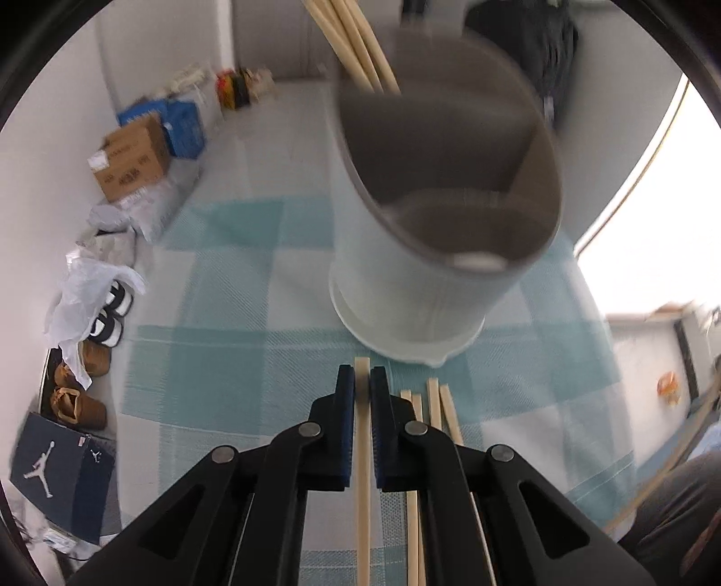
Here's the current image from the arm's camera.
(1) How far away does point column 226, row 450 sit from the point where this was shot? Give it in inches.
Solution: roughly 2.5 inches
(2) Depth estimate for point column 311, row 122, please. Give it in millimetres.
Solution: roughly 1179 millimetres
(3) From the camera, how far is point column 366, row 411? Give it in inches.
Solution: roughly 4.4 inches
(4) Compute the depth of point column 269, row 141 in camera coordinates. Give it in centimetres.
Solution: roughly 106.0 centimetres
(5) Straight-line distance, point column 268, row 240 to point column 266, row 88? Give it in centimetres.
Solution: roughly 183.9 centimetres
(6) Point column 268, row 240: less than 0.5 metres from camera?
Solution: yep
